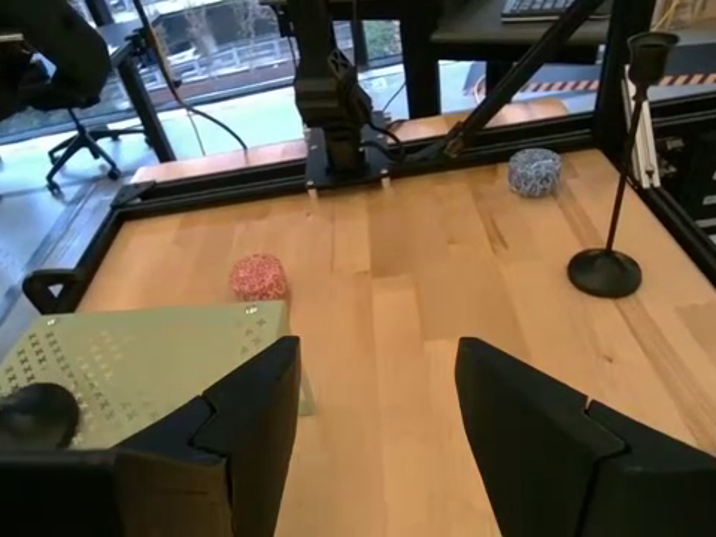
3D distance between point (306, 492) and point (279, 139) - 256.1 cm
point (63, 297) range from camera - 60.9 cm
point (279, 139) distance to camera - 274.2 cm
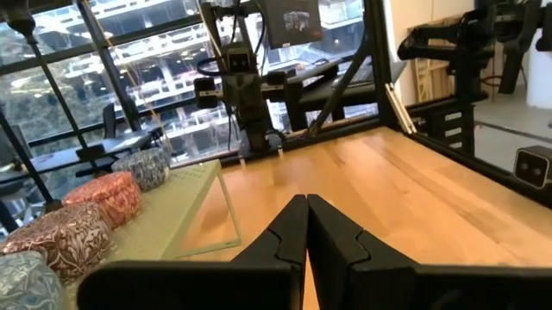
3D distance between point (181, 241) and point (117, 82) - 367.6 cm
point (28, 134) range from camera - 334.1 cm
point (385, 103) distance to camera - 76.1 cm
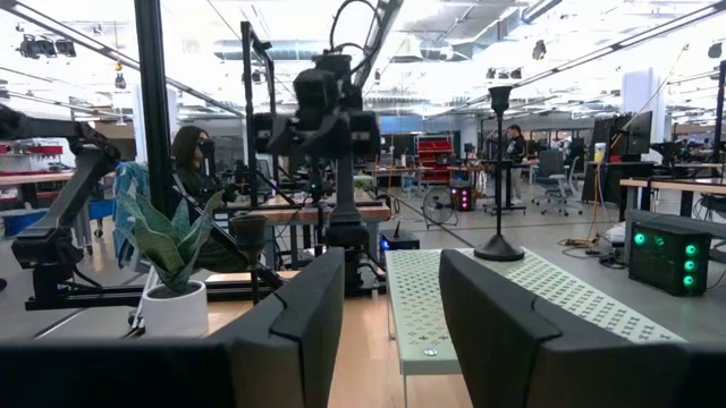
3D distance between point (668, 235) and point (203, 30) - 520.1 cm
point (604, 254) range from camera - 373.6 cm
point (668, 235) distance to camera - 284.3 cm
